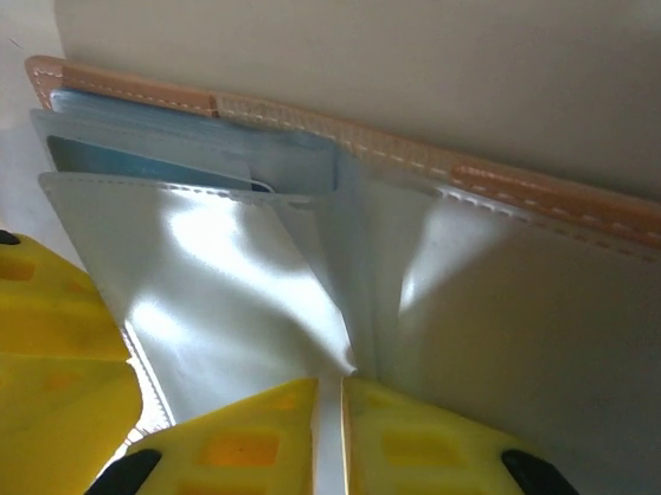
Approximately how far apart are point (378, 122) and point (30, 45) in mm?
95

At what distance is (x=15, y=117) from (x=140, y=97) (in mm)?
71

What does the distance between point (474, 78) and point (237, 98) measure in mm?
40

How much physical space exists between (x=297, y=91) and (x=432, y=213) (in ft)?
0.090

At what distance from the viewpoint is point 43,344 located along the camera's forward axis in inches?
4.10

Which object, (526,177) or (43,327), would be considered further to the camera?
(43,327)

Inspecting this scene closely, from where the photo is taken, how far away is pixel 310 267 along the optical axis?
0.076 metres

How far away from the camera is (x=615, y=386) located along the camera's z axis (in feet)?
0.206

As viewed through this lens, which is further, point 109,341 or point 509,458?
point 109,341

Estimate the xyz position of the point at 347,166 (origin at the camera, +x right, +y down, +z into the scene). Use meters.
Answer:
(0.003, -0.012, 0.069)

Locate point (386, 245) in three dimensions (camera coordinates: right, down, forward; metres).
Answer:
(0.009, 0.000, 0.073)

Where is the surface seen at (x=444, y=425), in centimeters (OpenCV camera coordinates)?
(1.7, 2.7, 7.2)

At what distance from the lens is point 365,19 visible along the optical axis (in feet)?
0.190

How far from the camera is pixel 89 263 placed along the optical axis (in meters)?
0.096

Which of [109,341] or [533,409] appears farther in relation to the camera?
[109,341]

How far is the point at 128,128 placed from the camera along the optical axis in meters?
0.082

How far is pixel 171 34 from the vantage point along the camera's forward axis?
0.259 ft

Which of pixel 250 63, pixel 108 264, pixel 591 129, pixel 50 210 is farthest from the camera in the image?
pixel 50 210

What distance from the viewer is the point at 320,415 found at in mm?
98

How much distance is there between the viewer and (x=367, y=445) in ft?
0.216

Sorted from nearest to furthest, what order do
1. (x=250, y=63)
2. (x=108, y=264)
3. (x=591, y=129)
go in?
(x=591, y=129) < (x=250, y=63) < (x=108, y=264)

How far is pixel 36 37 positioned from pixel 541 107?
0.111 meters

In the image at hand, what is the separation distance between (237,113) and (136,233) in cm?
3.0
